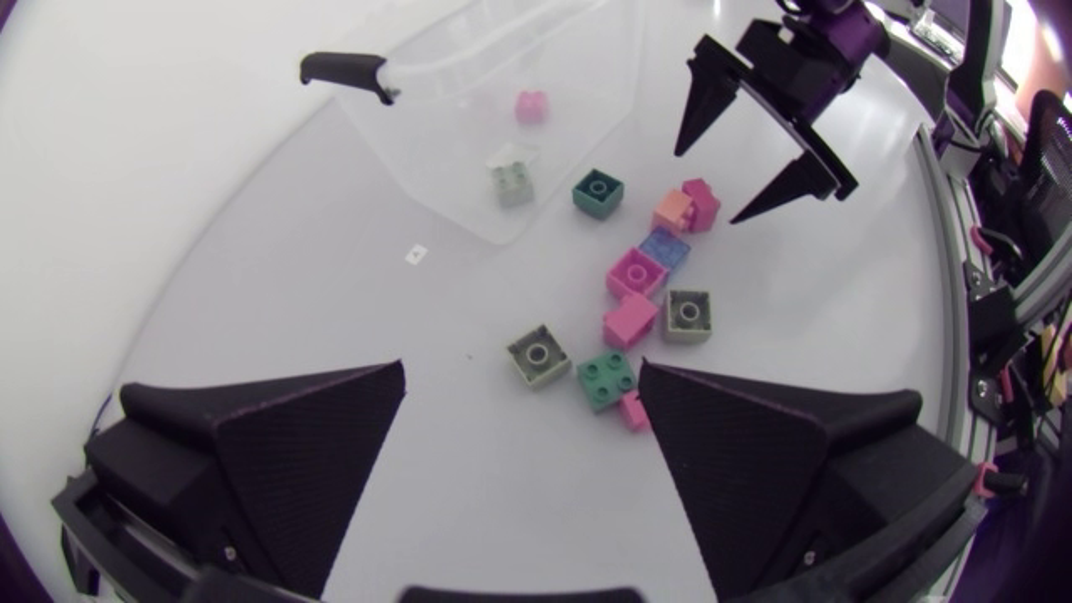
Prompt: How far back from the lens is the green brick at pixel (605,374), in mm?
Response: 225 millimetres

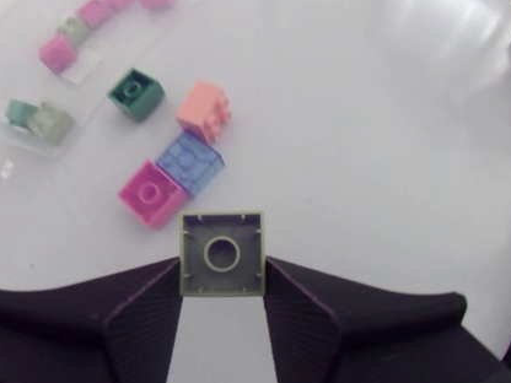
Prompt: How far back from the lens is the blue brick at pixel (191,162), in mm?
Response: 173 millimetres

